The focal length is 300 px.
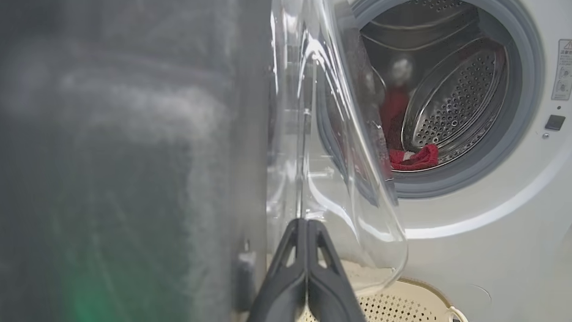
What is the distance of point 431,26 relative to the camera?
0.658m

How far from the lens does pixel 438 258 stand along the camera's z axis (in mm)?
503

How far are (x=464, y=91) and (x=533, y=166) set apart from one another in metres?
0.315

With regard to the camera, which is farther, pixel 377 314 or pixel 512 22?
pixel 377 314

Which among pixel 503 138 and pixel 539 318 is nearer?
pixel 503 138

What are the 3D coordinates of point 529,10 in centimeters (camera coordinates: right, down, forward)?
(30.1, -18.9, 36.0)

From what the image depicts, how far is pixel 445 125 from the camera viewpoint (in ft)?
2.340

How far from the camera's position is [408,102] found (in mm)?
754

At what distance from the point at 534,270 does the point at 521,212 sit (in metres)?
0.136

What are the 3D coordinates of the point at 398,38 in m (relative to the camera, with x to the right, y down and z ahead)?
(0.258, -0.278, 0.698)

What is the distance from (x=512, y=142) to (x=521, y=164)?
1.65 inches

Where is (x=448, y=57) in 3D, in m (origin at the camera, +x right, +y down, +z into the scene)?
(0.369, -0.236, 0.679)

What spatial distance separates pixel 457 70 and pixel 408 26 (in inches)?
6.03

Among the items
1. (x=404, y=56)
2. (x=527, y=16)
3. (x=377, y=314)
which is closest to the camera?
(x=527, y=16)

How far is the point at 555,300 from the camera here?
63.8 centimetres

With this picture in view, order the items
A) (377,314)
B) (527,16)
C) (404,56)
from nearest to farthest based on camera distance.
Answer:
1. (527,16)
2. (377,314)
3. (404,56)

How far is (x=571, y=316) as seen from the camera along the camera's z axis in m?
0.596

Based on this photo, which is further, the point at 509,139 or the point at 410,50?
the point at 410,50

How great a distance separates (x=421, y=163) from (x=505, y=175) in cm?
13.5

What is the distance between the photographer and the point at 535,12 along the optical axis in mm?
359

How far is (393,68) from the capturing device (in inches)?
29.43

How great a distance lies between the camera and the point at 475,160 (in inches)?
17.65

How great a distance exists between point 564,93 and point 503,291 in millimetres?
361
